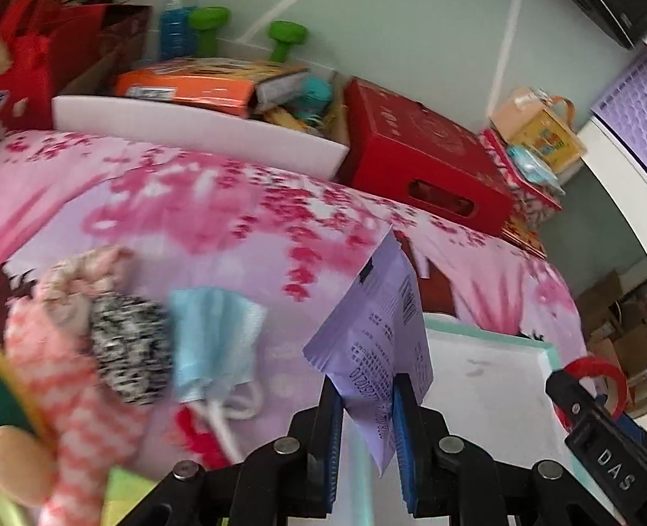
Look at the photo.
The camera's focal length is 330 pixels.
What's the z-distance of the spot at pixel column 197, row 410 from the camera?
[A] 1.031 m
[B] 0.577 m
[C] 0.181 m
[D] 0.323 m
C
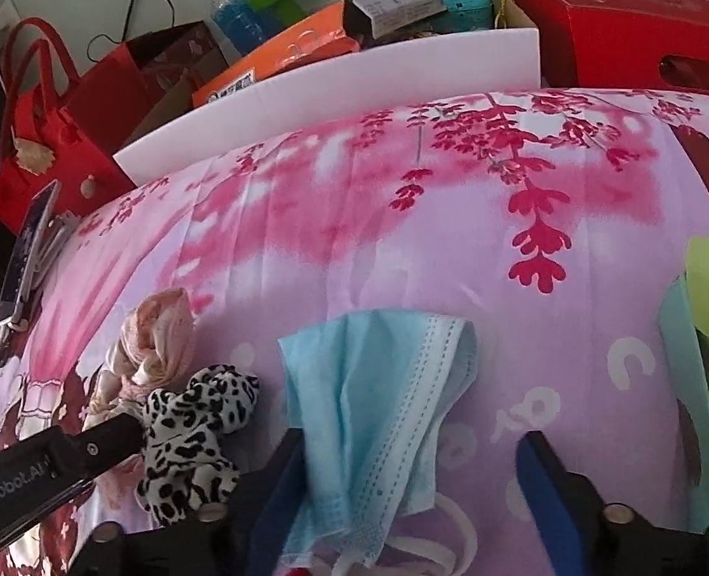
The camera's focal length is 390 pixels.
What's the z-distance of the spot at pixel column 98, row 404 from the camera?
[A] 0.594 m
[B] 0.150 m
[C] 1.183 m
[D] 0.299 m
B
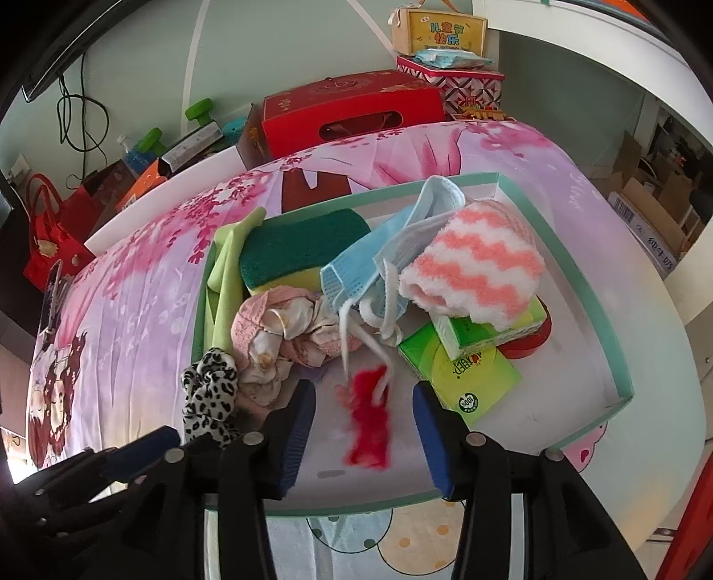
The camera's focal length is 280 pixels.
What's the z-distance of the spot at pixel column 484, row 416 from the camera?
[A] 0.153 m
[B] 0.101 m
A
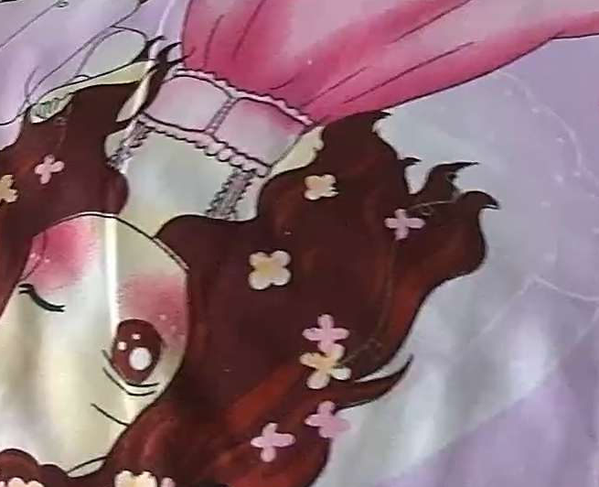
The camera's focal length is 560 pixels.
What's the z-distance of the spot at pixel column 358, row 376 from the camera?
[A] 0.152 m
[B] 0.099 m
A
